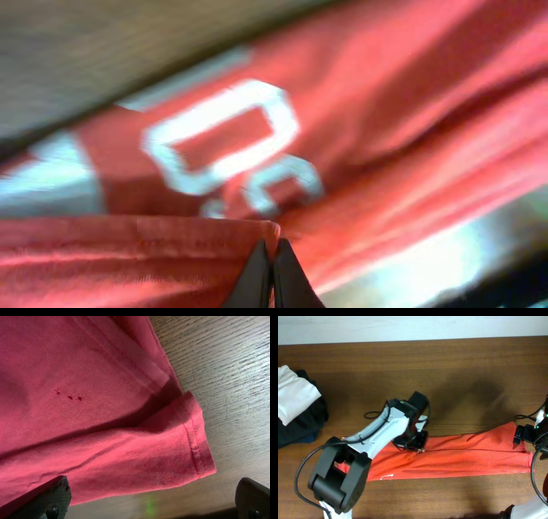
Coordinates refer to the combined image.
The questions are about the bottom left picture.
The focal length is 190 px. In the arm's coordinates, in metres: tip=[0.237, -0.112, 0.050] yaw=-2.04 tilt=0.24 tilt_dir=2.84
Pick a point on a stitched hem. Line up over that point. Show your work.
Stitched hem: at (198, 444)
Spot straight below the gripper: (150, 427)
Gap right in the picture ≈ 0.037 m
Gap up in the picture ≈ -0.019 m
Picture right, in the arm's axes = (cos(yaw), sin(yaw)) = (cos(-2.04), sin(-2.04)) = (-0.452, -0.892)
Picture up, in the arm's axes = (-sin(yaw), cos(yaw)) = (0.892, -0.452)
Move = gap right × picture right + gap up × picture up = 0.037 × (-0.452, -0.892) + (-0.019) × (0.892, -0.452) = (-0.034, -0.024) m
New position = tip + move = (0.237, -0.112) + (-0.034, -0.024) = (0.203, -0.136) m
Distance to move = √((-0.034)² + (-0.024)²) = 0.042 m
Lined up already (within 0.02 m)? 0.042 ≥ 0.02, so no
